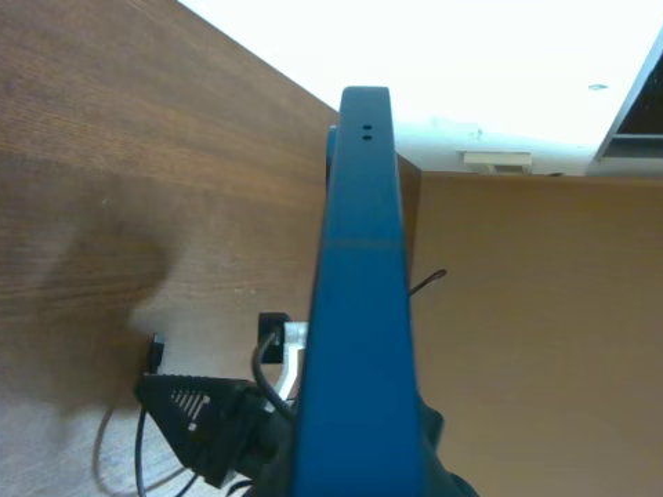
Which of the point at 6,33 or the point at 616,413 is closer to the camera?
the point at 6,33

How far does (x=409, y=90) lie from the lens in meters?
0.54

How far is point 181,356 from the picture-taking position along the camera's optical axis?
42.3 centimetres

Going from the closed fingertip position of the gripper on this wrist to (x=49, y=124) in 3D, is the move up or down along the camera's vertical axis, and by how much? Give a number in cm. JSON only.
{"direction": "up", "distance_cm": 11.3}

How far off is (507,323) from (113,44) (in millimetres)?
893

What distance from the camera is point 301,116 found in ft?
1.86

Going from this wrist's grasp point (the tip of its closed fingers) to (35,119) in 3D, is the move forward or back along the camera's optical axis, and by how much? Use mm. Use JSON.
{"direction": "forward", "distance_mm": 198}

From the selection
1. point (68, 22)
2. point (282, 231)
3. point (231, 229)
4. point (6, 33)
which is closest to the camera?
point (6, 33)

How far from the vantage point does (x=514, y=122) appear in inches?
24.38

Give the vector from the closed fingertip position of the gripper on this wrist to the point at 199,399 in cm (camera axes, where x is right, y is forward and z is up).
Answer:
(-10.5, 24.8, -7.9)

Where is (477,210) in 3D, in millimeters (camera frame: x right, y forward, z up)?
(339, 1019, 88)

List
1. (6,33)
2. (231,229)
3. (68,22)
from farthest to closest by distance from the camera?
(231,229) > (68,22) > (6,33)

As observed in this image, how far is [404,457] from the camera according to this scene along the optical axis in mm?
60

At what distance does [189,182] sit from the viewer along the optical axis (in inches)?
16.28

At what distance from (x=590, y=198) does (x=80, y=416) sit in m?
0.95

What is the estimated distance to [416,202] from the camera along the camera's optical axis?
1054 millimetres

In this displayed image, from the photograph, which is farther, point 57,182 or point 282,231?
point 282,231

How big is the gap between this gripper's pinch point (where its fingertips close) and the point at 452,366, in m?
0.99

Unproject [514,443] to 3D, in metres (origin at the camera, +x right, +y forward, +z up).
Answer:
(0.398, 0.939, -0.425)

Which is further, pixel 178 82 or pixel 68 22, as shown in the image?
pixel 178 82

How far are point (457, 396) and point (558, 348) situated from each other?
0.25 meters

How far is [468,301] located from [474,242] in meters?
0.14

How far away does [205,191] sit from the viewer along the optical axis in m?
0.43

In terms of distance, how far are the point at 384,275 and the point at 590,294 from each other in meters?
0.97

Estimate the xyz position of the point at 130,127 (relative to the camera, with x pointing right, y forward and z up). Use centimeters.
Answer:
(-15.2, 35.4, 9.2)

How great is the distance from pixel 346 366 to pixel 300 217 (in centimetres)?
52.1

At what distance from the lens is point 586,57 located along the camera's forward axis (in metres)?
0.40
